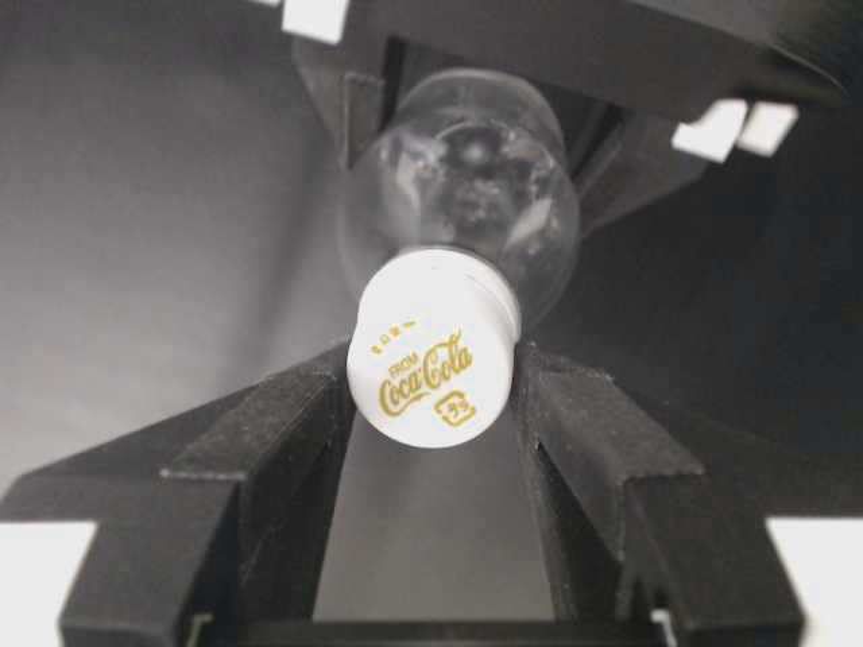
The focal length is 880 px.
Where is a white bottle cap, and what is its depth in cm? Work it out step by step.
Pixel: (432, 364)
Edge pixels: (421, 446), (443, 248)
Apparent size = sqrt((443 - 421)^2 + (446 - 248)^2) = 199 px
Real size: about 3.4 cm
Depth = focal length * real size / apparent size = 880 * 3.4 / 199 = 15.0 cm
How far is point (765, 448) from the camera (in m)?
0.095
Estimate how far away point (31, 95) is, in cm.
32.6
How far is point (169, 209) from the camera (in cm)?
33.7
